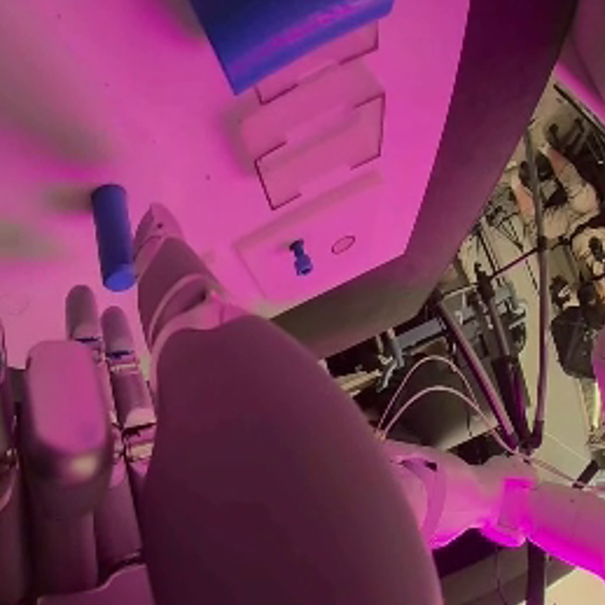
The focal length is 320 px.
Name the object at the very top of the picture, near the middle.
a large blue object with a curved surface
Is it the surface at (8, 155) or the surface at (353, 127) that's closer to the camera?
The surface at (8, 155), I think.
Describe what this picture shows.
A robot hand reaches over a pink-lit surface holding several blue objects, with cables and a cluttered room visible to the right.
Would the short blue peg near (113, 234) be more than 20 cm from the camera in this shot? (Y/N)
N.
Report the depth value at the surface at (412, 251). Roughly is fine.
The surface at (412, 251) sits about 38 cm away.
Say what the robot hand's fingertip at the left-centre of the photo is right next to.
The fingertip is right next to a blue cylinder.
